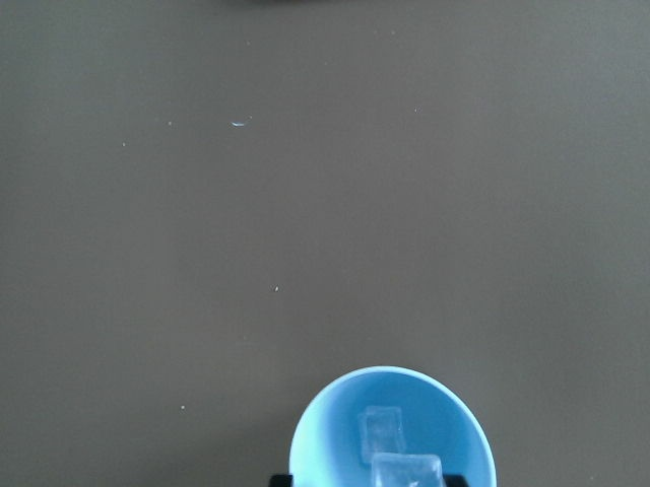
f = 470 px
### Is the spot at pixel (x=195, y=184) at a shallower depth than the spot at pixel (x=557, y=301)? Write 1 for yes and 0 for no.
0

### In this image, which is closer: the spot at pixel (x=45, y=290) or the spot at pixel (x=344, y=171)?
The spot at pixel (x=344, y=171).

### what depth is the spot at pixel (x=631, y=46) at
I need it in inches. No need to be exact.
10 in.

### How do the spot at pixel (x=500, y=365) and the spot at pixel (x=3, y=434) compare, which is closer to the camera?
The spot at pixel (x=500, y=365).

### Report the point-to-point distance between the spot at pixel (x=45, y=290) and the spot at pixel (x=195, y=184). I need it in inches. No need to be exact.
5 in.

